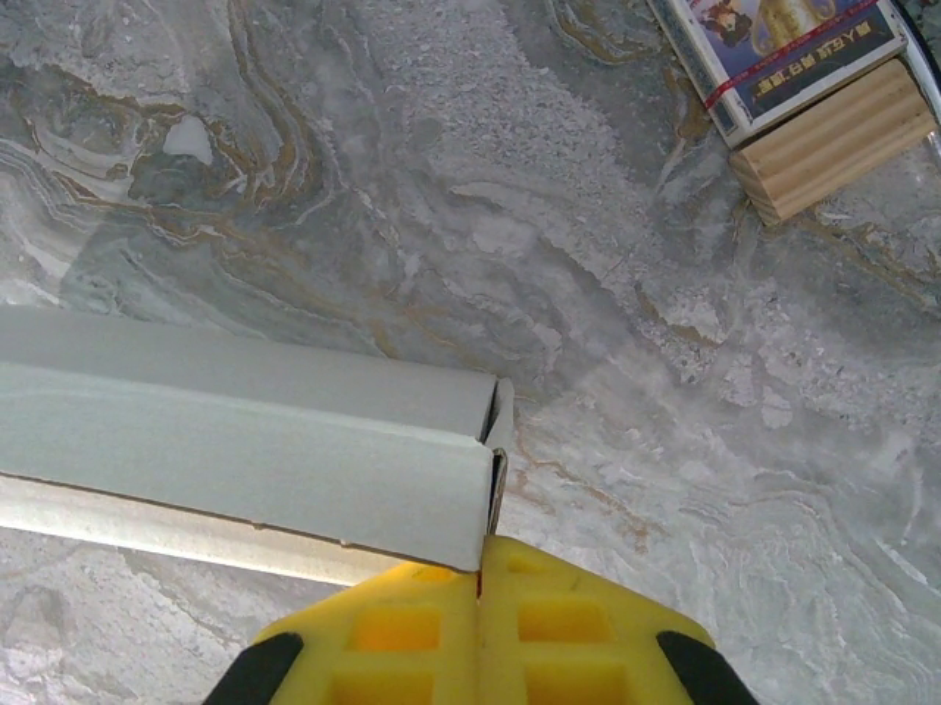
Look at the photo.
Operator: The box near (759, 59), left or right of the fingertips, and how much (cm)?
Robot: 9.7 centimetres right.
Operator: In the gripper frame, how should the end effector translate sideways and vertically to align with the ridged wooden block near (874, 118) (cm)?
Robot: 13.8 centimetres right, 6.2 centimetres up.
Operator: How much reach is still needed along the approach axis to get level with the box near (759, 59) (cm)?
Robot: 14.9 centimetres.
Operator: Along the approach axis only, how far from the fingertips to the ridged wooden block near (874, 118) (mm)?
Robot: 142 millimetres.
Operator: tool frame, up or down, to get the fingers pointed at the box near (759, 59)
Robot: Up.
